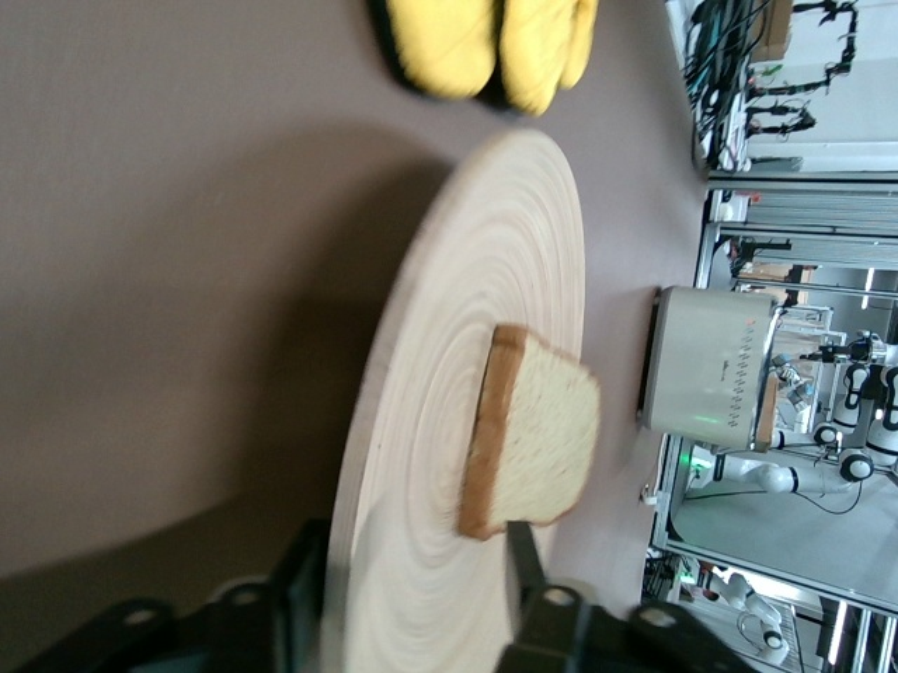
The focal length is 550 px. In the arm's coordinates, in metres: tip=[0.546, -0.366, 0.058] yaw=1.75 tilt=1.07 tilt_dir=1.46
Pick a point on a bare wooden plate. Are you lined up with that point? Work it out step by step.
Bare wooden plate: at (416, 602)
Where the gripper would land, going straight down: (376, 531)
Gap right in the image ≈ 0.025 m
Gap up in the image ≈ -0.053 m
Image right, in the arm's axes = (cos(yaw), sin(yaw)) = (cos(1.75), sin(1.75)) = (-0.178, 0.984)
Image up, in the arm's axes = (-sin(yaw), cos(yaw)) = (-0.984, -0.178)
Move = gap right · image right + gap up · image up = 0.025 · (-0.178, 0.984) + (-0.053) · (-0.984, -0.178) = (0.048, 0.034) m
Goal = tip + move = (0.546, -0.366) + (0.048, 0.034) = (0.594, -0.332) m
Length of the move = √(0.048² + 0.034²) = 0.059 m
Lined up (within 0.02 m)? 0.059 ≥ 0.02, so no
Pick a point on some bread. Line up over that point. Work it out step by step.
Bread: at (538, 410)
Where the gripper would land, going straight down: (376, 531)
Gap right in the image ≈ 0.134 m
Gap up in the image ≈ -0.017 m, after correcting for the viewing angle (in raw pixels, the point is above the landing spot)
Image right, in the arm's axes = (cos(yaw), sin(yaw)) = (cos(1.75), sin(1.75)) = (-0.178, 0.984)
Image up, in the arm's axes = (-sin(yaw), cos(yaw)) = (-0.984, -0.178)
Move = gap right · image right + gap up · image up = 0.134 · (-0.178, 0.984) + (-0.017) · (-0.984, -0.178) = (-0.007, 0.135) m
Goal = tip + move = (0.546, -0.366) + (-0.007, 0.135) = (0.539, -0.231) m
Length of the move = √((-0.007)² + 0.135²) = 0.135 m
Already lined up (within 0.02 m)? 0.135 ≥ 0.02, so no
